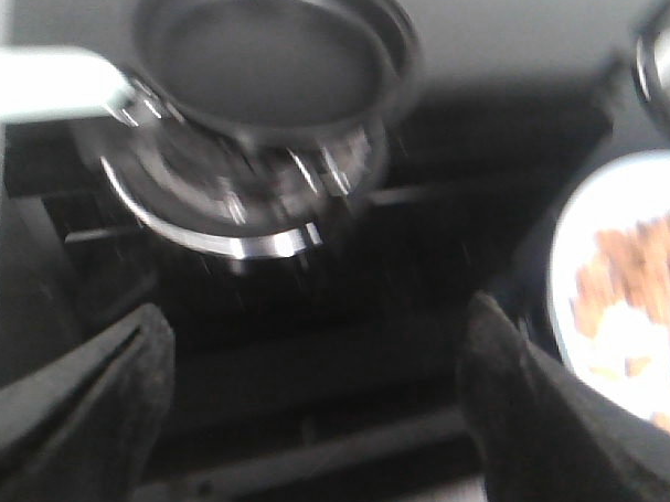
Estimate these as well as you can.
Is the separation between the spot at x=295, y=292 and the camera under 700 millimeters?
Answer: yes
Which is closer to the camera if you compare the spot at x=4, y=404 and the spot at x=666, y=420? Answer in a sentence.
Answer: In this photo, of the spot at x=4, y=404 and the spot at x=666, y=420, the one closer to the camera is the spot at x=4, y=404.
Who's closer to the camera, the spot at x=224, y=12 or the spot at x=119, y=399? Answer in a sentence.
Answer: Of the spot at x=224, y=12 and the spot at x=119, y=399, nearest the camera position is the spot at x=119, y=399.
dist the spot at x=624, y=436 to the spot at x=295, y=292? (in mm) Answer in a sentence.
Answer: The estimated distance from the spot at x=295, y=292 to the spot at x=624, y=436 is 250 millimeters.
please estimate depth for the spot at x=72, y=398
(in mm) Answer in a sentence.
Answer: From the viewpoint of this photo, the spot at x=72, y=398 is 75 millimeters away.
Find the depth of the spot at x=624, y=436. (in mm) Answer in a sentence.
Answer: In camera coordinates, the spot at x=624, y=436 has a depth of 71 millimeters.
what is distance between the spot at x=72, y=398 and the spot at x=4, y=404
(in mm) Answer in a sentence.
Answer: Measured in 3D, the distance from the spot at x=72, y=398 to the spot at x=4, y=404 is 8 millimeters.
